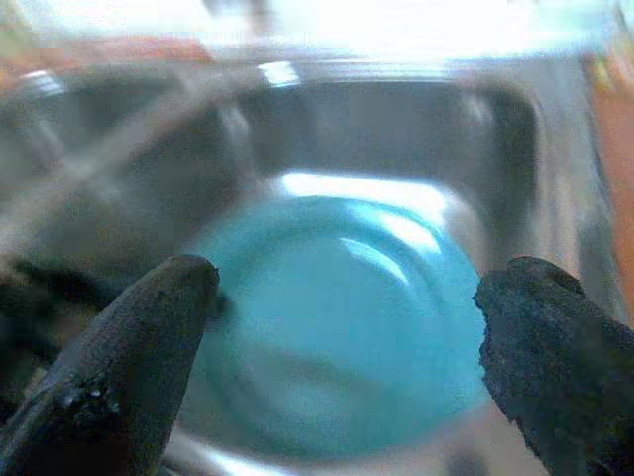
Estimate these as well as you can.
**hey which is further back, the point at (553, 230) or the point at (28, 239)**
point at (28, 239)

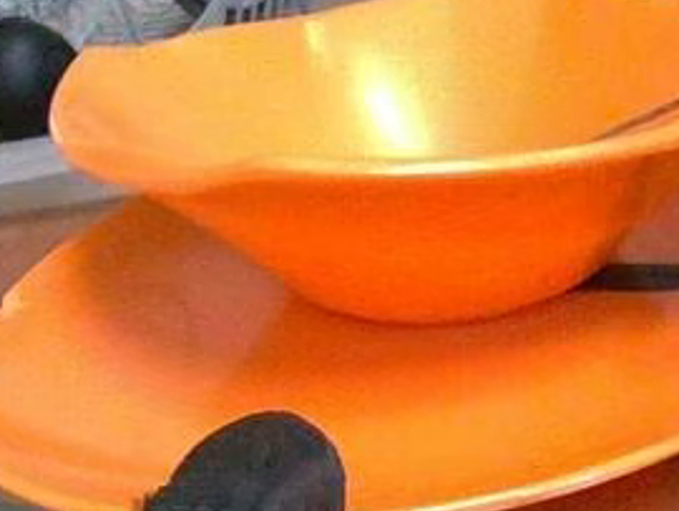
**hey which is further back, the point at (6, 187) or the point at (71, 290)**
point at (6, 187)

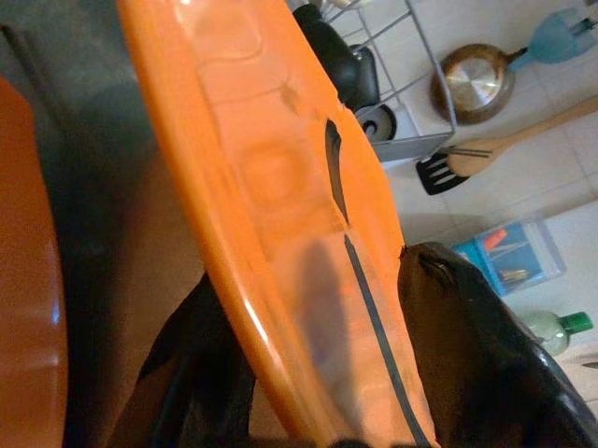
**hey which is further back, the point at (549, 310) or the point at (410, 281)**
point at (549, 310)

